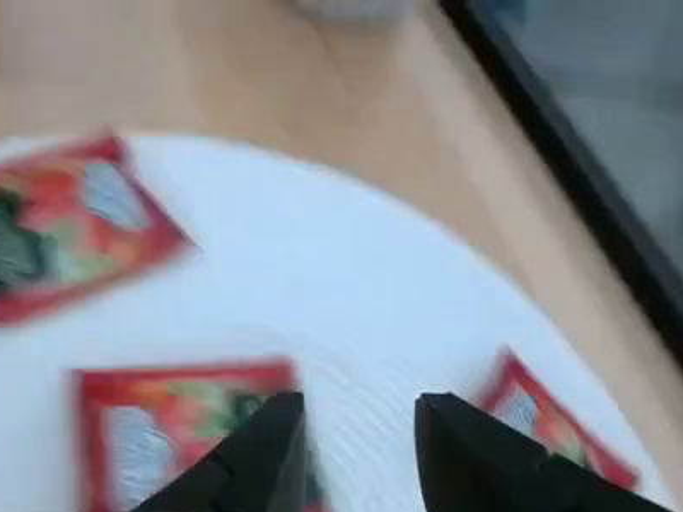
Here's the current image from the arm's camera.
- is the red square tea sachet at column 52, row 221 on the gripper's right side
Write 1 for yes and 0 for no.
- 0
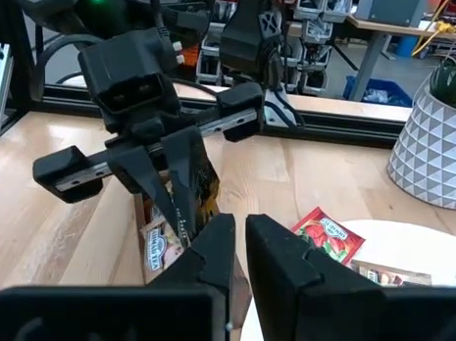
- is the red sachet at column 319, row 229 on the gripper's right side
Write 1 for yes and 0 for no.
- 1
